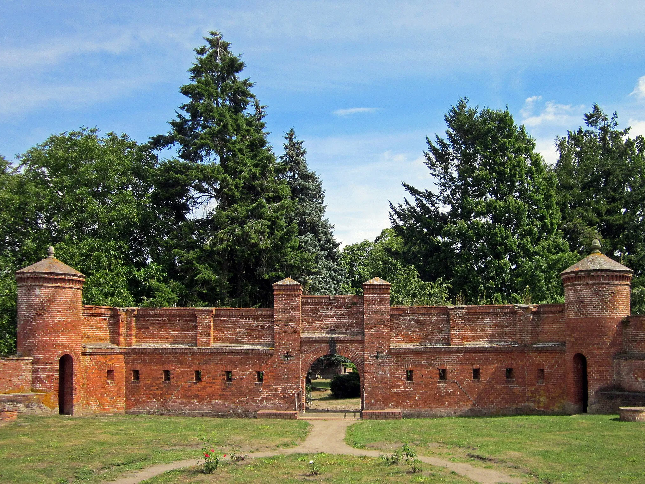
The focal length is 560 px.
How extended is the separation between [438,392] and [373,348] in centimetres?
262

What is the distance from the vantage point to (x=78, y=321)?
60.9 feet

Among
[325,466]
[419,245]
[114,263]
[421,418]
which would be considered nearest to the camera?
[325,466]

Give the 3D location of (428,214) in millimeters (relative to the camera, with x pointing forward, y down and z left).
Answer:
(36506, -1782, -6937)

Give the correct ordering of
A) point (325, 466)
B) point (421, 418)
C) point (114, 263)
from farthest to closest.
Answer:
point (114, 263), point (421, 418), point (325, 466)

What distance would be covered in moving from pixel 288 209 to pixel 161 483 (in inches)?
798

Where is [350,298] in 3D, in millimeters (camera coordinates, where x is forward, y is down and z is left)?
(19782, 2009, -998)

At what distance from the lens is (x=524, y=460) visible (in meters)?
12.3

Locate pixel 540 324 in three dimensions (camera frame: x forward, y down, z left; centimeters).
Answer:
(1916, 284, -748)

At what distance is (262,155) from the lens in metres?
30.0

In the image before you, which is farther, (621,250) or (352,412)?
(621,250)

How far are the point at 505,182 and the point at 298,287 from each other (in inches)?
667

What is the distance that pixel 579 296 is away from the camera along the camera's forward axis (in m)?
17.6

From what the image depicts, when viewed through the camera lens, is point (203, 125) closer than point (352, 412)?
No

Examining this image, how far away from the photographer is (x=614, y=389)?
1682 cm

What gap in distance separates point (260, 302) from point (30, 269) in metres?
14.2

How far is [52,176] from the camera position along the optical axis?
28113 mm

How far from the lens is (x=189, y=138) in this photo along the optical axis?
30.7 metres

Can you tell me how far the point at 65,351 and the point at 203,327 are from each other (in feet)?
14.7

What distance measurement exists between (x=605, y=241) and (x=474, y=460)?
88.5 feet

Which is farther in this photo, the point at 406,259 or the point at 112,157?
the point at 406,259

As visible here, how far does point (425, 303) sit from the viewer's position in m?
26.1

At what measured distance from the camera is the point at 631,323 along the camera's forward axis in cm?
1701
